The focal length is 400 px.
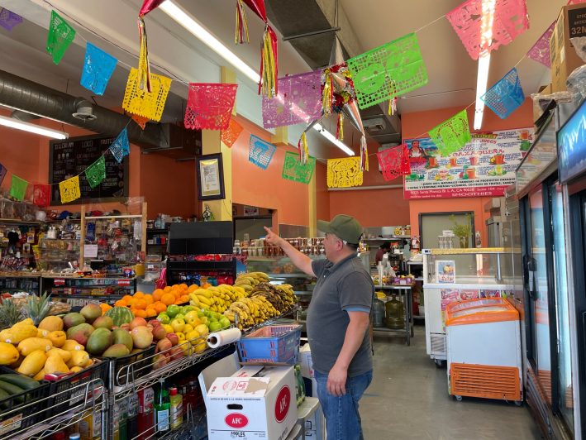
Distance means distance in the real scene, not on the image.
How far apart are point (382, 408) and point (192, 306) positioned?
2.50 meters

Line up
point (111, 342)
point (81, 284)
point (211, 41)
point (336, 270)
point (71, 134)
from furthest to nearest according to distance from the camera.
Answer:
point (71, 134), point (81, 284), point (211, 41), point (336, 270), point (111, 342)

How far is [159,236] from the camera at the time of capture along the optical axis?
8.96 meters

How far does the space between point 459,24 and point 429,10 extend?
2.95 metres

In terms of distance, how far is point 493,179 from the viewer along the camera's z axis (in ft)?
31.2

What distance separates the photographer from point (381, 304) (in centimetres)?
763

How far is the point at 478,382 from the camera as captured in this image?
4334 millimetres

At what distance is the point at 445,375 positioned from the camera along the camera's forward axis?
5.32m

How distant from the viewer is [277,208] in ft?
33.6

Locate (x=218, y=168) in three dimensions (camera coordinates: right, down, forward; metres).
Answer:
(-1.31, -0.91, 7.15)

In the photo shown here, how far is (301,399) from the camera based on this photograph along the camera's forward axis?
2729 millimetres

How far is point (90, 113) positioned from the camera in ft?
22.8

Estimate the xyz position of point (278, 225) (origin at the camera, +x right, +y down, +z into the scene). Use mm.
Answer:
(-378, 137, 10281)

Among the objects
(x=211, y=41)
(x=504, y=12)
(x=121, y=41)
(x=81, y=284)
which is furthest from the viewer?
(x=81, y=284)

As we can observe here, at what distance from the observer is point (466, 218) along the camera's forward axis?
9.78 m

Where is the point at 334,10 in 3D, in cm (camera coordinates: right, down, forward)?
(56, -286, 552)

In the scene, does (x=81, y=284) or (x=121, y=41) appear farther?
(x=81, y=284)

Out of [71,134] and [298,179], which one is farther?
[71,134]

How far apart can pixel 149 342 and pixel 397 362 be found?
181 inches

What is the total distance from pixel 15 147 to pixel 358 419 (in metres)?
9.88

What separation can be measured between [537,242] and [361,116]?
6180mm

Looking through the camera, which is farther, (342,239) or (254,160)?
(254,160)

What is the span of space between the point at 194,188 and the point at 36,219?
406 centimetres
